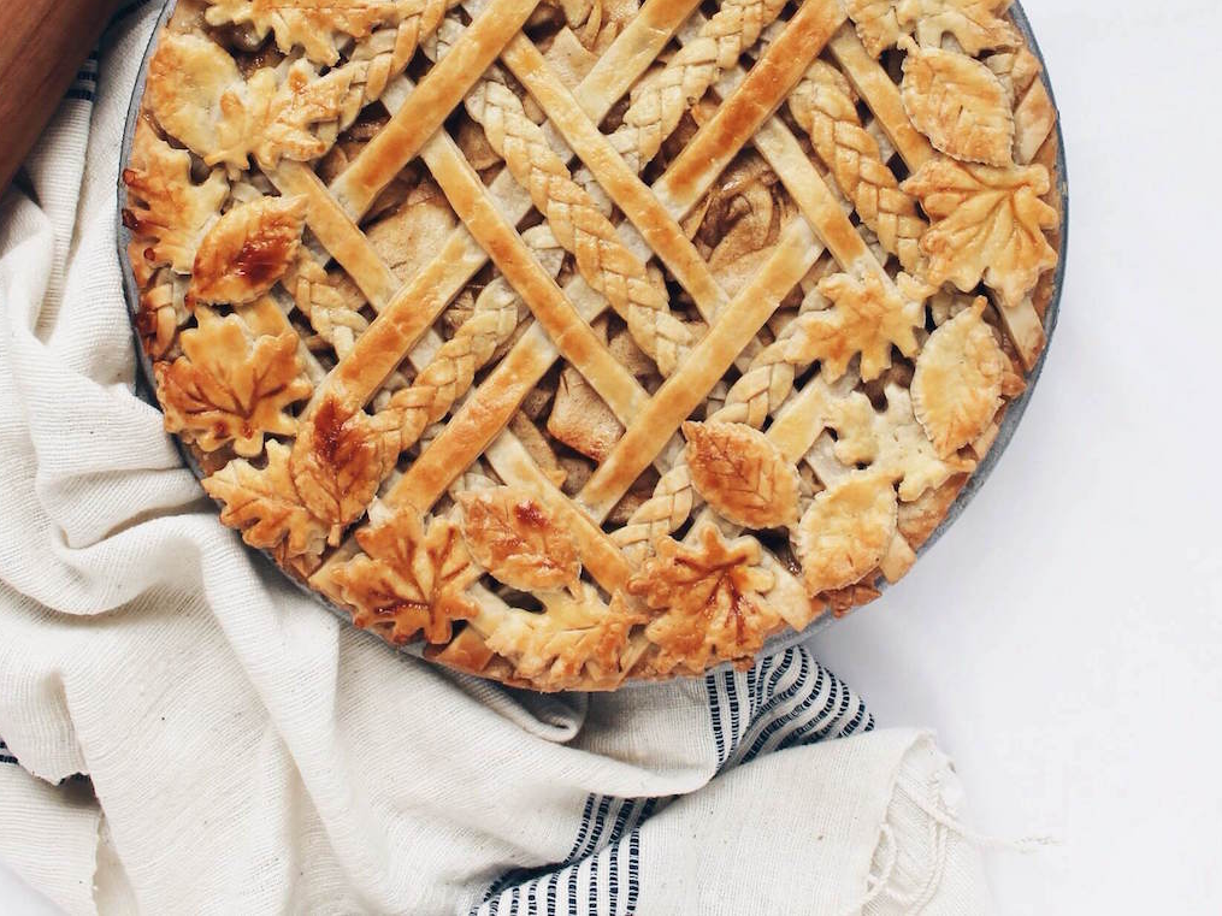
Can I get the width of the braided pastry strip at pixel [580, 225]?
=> 0.5 inches.
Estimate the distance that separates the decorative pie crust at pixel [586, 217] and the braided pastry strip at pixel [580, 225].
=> 0.1 inches.
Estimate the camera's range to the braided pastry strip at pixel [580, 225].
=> 22.1 inches.
